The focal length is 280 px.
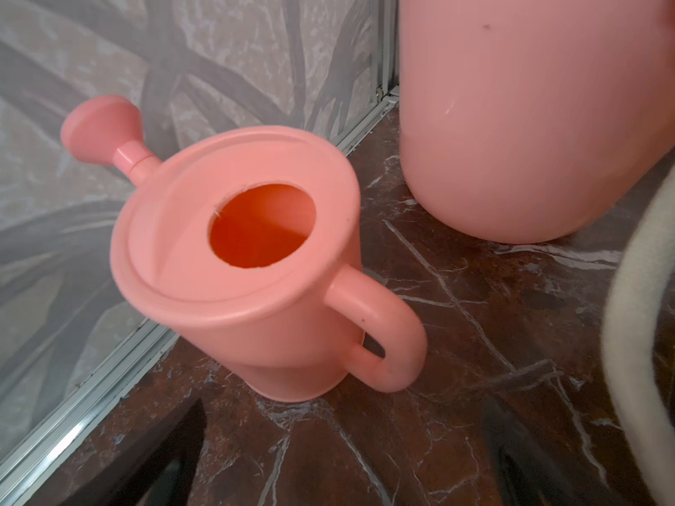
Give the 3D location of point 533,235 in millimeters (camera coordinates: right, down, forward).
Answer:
(142, -12, 202)

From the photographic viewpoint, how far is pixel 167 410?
0.183 meters

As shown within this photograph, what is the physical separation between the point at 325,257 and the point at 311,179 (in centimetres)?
3.6

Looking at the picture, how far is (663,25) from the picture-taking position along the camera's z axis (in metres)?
0.089

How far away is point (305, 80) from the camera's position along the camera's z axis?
0.322 m

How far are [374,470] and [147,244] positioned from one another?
15.4 cm

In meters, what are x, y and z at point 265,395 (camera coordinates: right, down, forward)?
(-0.045, 0.084, 0.179)

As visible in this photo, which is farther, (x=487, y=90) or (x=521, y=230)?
(x=521, y=230)

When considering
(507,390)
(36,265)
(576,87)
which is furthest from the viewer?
(36,265)

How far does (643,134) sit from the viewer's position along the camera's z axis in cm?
12.7

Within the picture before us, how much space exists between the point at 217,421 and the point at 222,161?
0.484ft

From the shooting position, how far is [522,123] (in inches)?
5.38

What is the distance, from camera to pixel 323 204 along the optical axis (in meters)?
0.105

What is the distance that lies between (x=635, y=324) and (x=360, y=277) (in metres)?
0.084

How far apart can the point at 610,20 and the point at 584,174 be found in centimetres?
7.7

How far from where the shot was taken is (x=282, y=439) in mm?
168

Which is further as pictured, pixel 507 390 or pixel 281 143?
pixel 507 390

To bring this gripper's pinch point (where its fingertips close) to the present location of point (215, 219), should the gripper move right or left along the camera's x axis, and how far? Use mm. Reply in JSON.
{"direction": "left", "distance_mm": 48}

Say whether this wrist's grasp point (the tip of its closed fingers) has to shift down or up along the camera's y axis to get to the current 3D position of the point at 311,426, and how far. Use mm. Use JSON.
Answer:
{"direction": "down", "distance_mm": 47}

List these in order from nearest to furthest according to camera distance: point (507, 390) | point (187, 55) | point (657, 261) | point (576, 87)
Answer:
point (657, 261) < point (576, 87) < point (507, 390) < point (187, 55)

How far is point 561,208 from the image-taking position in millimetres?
176

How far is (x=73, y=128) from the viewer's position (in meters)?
0.145

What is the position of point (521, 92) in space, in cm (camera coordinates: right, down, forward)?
(8.4, -6.8, 12.7)

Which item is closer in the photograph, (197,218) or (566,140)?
(197,218)

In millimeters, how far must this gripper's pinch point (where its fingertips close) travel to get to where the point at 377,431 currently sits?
87

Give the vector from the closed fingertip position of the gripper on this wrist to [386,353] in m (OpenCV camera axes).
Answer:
(0.017, -0.015, 0.008)

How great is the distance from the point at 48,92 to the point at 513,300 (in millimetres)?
319
